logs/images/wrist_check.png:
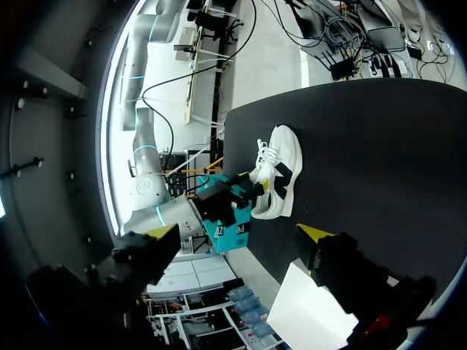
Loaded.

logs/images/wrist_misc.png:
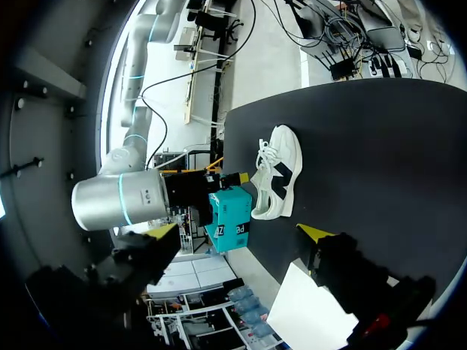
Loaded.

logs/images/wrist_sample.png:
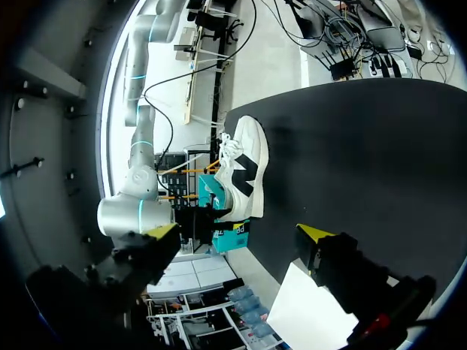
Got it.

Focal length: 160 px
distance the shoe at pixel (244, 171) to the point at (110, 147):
3.50 metres
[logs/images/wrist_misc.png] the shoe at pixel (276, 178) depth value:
0.43 metres
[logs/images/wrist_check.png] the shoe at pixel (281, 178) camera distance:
0.43 metres
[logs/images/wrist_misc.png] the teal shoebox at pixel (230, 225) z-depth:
0.68 metres
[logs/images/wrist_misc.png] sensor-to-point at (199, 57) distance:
2.88 metres
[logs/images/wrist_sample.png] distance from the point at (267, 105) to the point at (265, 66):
1.67 metres
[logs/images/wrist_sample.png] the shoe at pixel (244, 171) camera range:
0.39 metres
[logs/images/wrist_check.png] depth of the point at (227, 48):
2.82 metres
